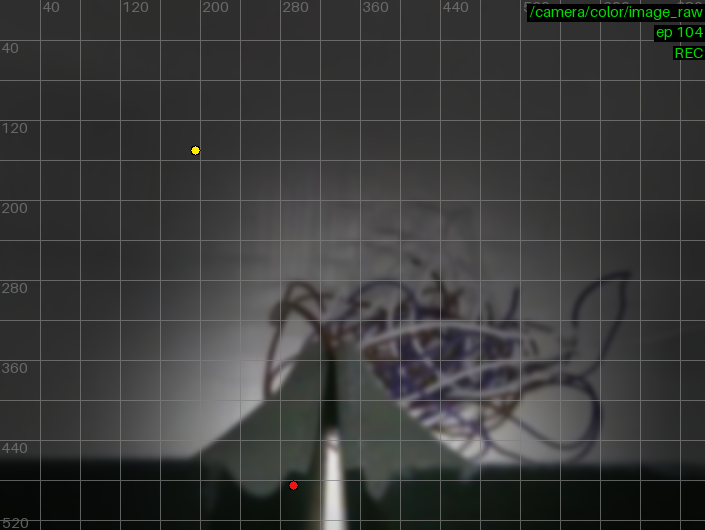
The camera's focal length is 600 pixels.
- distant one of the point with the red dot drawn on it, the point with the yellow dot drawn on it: point with the yellow dot drawn on it
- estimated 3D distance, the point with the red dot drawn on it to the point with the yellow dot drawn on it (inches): 8.3
